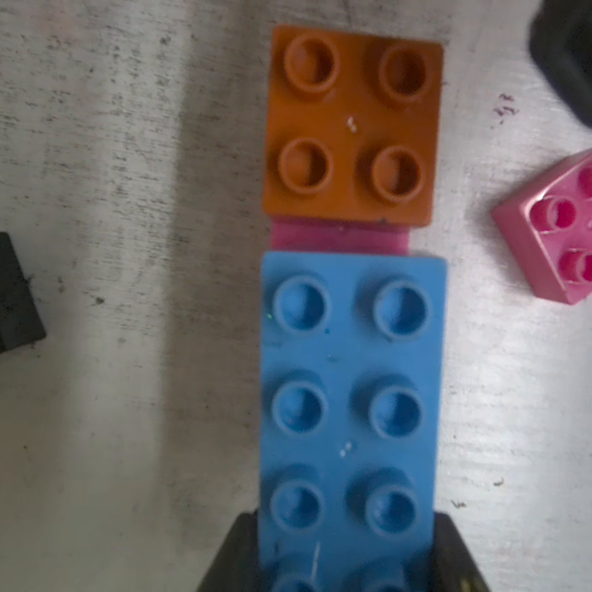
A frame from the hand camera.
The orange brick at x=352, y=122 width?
31 millimeters.
